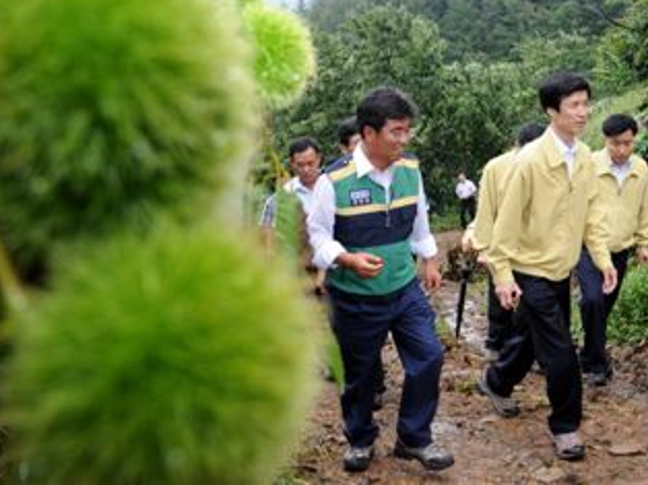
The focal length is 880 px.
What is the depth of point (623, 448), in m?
5.29
